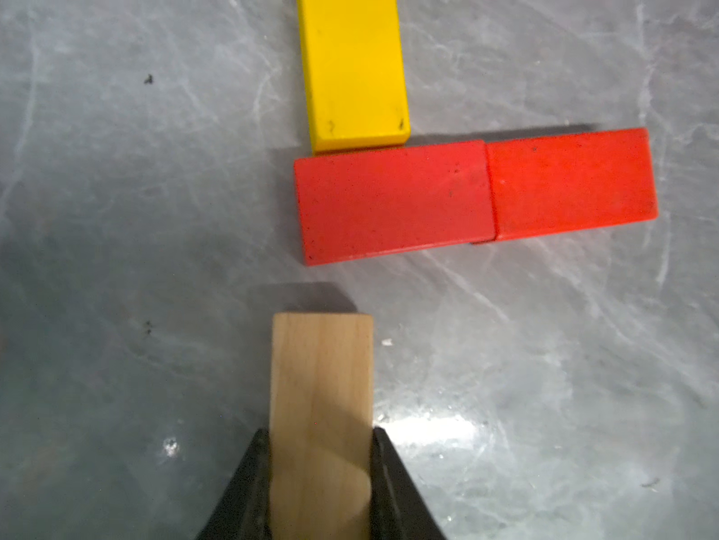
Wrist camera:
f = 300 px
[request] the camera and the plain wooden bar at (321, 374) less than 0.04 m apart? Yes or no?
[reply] No.
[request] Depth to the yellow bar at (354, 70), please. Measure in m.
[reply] 0.092 m or so.
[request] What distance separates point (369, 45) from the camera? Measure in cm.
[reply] 9.3 cm or so.
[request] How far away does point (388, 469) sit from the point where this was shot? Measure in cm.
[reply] The camera is 7.8 cm from point (388, 469).
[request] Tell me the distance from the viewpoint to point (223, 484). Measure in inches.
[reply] Point (223, 484) sits about 3.6 in away.
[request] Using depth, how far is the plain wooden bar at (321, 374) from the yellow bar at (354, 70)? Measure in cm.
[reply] roughly 8.4 cm
